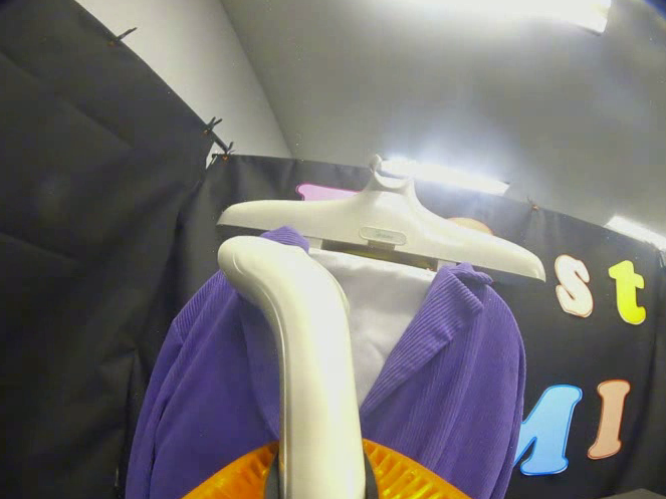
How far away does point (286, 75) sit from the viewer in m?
2.510

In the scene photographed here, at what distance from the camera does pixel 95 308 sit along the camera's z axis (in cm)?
69.5

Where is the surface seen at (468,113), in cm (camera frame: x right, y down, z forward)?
(113.5, -136.2, 241.4)

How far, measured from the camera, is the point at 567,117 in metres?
1.939

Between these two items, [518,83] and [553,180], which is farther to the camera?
[553,180]

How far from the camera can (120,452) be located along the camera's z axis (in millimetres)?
584

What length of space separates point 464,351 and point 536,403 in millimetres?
693

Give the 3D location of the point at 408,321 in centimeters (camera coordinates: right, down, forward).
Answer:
(7.2, 7.6, 29.7)

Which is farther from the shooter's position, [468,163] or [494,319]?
[468,163]

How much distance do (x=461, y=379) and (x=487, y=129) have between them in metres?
2.912

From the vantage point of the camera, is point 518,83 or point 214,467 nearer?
point 214,467

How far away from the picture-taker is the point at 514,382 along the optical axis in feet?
0.836

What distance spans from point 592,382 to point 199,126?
182.2 cm

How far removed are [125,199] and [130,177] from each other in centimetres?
8.9

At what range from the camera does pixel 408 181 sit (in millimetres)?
408

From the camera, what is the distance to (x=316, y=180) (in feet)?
3.575

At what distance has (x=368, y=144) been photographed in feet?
10.640

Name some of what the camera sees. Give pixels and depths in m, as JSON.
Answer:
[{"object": "white panel", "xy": [377, 310], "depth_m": 0.310}, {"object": "purple corduroy jacket", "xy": [452, 396], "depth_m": 0.239}]
